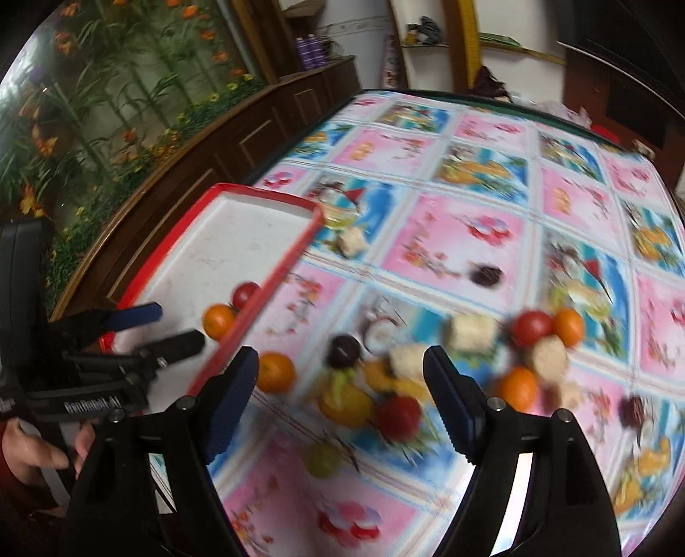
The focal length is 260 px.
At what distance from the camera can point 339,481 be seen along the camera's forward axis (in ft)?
0.48

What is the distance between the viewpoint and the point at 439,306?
0.670 feet

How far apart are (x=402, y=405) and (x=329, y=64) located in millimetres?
1570

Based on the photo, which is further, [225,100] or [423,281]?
[225,100]

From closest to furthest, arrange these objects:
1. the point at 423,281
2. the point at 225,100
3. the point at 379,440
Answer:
the point at 379,440
the point at 423,281
the point at 225,100

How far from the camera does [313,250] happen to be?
0.27m

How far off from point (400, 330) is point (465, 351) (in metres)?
0.06

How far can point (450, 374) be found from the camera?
0.278 feet

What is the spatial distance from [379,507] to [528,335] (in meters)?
0.16

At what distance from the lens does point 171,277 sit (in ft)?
0.98

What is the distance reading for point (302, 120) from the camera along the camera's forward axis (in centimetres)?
121.7

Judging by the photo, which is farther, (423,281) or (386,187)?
(386,187)

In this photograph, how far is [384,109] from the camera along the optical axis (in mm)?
429

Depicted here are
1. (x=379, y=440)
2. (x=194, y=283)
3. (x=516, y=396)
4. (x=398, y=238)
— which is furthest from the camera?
(x=194, y=283)

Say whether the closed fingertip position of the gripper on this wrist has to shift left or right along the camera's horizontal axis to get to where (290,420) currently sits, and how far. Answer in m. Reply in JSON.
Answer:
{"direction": "left", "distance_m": 0.039}

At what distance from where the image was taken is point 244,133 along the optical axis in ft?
3.25

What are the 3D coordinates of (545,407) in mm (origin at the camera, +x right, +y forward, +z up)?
(153, 134, -93)

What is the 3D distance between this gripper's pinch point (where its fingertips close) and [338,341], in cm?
5.7

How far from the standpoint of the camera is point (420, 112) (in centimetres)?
41.1

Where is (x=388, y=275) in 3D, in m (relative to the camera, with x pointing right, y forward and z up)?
(0.043, 0.233, 0.006)

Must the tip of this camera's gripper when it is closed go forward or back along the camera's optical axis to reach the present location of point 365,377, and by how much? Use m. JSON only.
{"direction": "forward", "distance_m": 0.059}

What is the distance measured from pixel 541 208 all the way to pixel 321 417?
0.31m

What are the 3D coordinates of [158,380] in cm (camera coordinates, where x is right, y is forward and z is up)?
(-19.6, 22.2, -10.6)

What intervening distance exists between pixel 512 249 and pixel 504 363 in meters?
0.11

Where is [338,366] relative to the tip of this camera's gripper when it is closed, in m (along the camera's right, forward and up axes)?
(-0.002, 0.054, -0.024)

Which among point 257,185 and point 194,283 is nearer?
point 194,283

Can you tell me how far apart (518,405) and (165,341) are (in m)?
0.22
